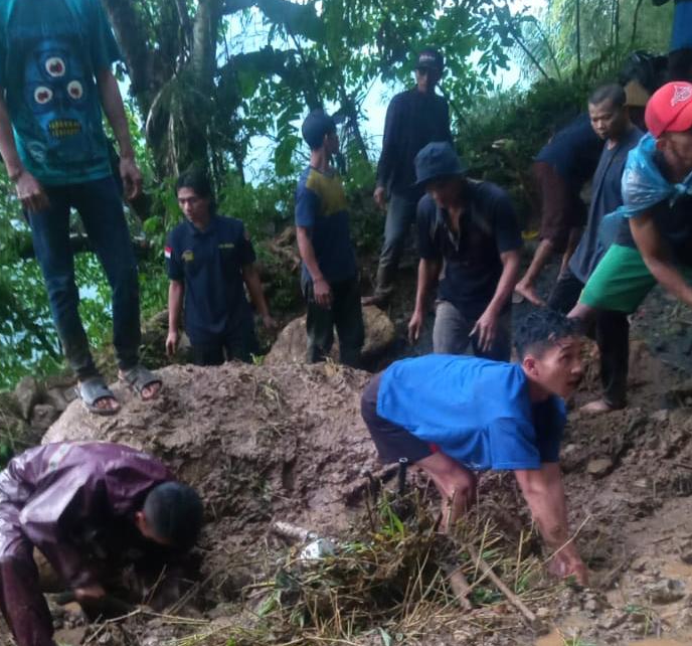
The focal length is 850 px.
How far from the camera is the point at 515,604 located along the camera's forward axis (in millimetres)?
3060

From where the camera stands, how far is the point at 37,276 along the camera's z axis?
12.2 m

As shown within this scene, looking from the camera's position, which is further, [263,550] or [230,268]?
[230,268]

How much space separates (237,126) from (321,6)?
168 cm

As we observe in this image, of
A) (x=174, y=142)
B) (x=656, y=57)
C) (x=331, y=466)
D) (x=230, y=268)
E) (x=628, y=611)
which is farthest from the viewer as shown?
(x=174, y=142)

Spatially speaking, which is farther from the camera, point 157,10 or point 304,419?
point 157,10

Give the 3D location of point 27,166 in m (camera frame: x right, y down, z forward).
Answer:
(-1.60, -0.79, 4.26)

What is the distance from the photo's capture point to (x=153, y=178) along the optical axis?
34.1 feet

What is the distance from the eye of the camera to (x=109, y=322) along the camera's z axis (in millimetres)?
11285

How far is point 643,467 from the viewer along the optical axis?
4.57 m

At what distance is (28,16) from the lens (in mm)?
4128

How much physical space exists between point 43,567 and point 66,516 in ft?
2.77

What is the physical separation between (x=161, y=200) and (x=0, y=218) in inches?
103

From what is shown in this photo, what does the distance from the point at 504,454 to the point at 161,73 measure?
8.15 meters

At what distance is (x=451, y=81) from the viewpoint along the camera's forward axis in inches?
425

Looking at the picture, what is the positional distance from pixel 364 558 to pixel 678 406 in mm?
2905

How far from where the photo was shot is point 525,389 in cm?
332

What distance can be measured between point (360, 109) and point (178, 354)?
185 inches

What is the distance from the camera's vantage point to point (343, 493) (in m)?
4.48

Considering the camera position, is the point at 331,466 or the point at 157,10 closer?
the point at 331,466

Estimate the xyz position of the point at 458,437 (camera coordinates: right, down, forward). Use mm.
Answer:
(461, 469, 3471)

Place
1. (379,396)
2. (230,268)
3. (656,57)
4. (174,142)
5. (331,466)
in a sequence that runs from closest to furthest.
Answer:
(379,396), (331,466), (230,268), (656,57), (174,142)

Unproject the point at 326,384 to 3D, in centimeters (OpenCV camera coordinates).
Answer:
(-12, 38, 517)
